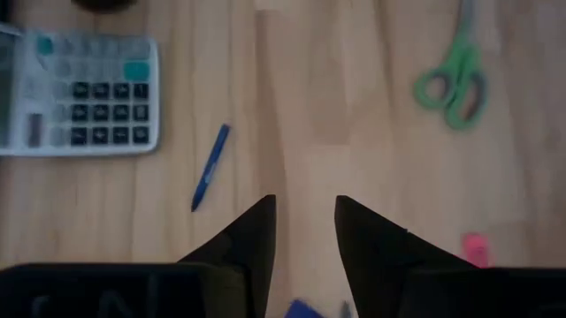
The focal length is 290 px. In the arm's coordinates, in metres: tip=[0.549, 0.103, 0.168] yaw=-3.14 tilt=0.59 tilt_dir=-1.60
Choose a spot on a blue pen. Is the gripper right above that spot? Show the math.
Blue pen: pixel (225, 129)
Going straight down, the gripper lands at: (292, 224)
Error right in the picture ≈ -0.066 m
Error up in the picture ≈ 0.090 m
Picture right, in the arm's axes = (cos(yaw), sin(yaw)) = (cos(-3.14), sin(-3.14)) = (-1.000, -0.002)
Picture up, in the arm's axes = (-sin(yaw), cos(yaw)) = (0.002, -1.000)
Move = error right × picture right + error up × picture up = -0.066 × (-1.000, -0.002) + 0.090 × (0.002, -1.000) = (0.066, -0.090) m
Goal = tip + move = (0.549, 0.103) + (0.066, -0.090) = (0.615, 0.013) m
Distance to move = √(0.066² + (-0.090)²) = 0.112 m
Lined up (within 0.02 m)? 0.112 ≥ 0.02, so no
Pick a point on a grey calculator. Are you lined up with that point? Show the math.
Grey calculator: pixel (80, 78)
Going straight down, the gripper lands at: (292, 224)
Error right in the picture ≈ -0.196 m
Error up in the picture ≈ 0.129 m
Picture right, in the arm's axes = (cos(yaw), sin(yaw)) = (cos(-3.14), sin(-3.14)) = (-1.000, -0.002)
Picture up, in the arm's axes = (-sin(yaw), cos(yaw)) = (0.002, -1.000)
Move = error right × picture right + error up × picture up = -0.196 × (-1.000, -0.002) + 0.129 × (0.002, -1.000) = (0.196, -0.129) m
Goal = tip + move = (0.549, 0.103) + (0.196, -0.129) = (0.745, -0.026) m
Distance to move = √(0.196² + (-0.129)²) = 0.235 m
Lined up (within 0.02 m)? 0.235 ≥ 0.02, so no
